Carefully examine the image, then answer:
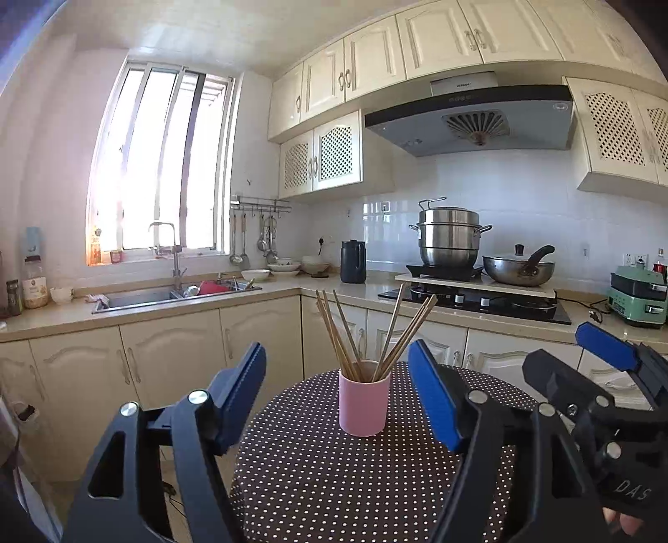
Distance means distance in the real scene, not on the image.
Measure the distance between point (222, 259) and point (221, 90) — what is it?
1312mm

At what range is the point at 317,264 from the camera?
1.766 m

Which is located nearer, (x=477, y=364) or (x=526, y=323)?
(x=526, y=323)

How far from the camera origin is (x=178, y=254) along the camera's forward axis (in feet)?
4.325

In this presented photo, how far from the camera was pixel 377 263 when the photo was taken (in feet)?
5.534

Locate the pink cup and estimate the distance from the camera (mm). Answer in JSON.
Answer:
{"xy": [363, 405], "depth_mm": 360}

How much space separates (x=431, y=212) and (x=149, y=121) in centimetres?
175.6

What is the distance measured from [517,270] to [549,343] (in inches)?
11.34

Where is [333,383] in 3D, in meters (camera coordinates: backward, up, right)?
(-0.545, -0.235, -0.006)

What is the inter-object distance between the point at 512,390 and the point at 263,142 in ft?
6.434

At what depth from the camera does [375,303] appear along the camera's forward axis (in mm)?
979

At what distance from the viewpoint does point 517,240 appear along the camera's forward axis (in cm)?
104.8

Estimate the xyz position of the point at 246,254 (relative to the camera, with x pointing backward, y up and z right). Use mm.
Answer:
(-1656, 166, -604)

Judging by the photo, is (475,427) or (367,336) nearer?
(475,427)

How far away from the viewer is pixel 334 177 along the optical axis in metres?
1.415

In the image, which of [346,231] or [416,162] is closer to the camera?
[416,162]

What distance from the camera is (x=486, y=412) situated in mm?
67

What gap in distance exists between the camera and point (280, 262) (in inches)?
67.97
